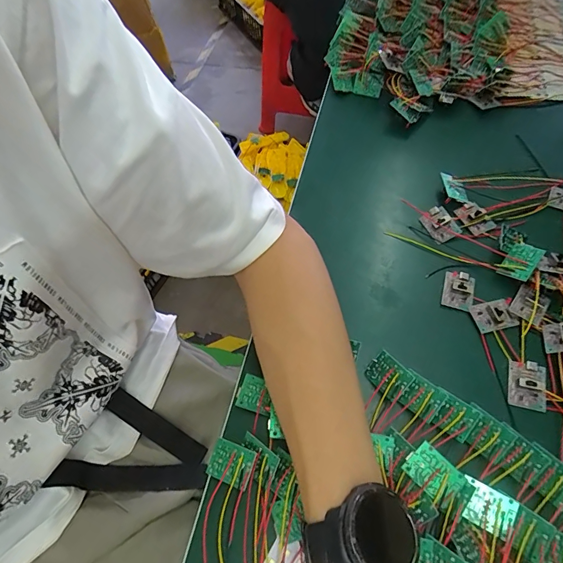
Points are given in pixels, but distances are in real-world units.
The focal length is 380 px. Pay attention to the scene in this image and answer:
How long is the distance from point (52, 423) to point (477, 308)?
0.385m

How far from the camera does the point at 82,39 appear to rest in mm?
199

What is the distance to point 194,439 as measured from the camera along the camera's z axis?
1.394ft

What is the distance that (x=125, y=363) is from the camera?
1.241 feet

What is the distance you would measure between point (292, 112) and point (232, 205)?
1.347 m

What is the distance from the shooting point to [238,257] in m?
0.286

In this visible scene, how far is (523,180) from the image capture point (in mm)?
410

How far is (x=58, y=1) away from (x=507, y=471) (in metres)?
0.390

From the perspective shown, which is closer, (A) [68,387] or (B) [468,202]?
(A) [68,387]

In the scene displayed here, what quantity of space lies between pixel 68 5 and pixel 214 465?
0.295m

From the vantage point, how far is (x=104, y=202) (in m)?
0.252

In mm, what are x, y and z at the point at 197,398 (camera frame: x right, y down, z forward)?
(-98, 137, 446)

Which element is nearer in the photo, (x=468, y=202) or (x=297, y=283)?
(x=297, y=283)

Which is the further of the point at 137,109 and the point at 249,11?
the point at 249,11

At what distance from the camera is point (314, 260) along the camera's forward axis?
0.308m

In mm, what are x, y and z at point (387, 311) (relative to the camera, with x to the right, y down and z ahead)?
(96, 27, 348)

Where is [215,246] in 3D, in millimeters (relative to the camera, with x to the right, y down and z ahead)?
(-48, -26, 279)

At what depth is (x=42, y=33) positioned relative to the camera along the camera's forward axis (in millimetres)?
189

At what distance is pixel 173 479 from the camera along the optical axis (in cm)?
40.0

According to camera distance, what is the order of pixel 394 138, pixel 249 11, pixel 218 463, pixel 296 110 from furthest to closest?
pixel 249 11, pixel 296 110, pixel 394 138, pixel 218 463

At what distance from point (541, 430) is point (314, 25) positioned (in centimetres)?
113.3

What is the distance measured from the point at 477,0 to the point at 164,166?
0.610 m

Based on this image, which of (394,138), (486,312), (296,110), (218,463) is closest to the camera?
(218,463)
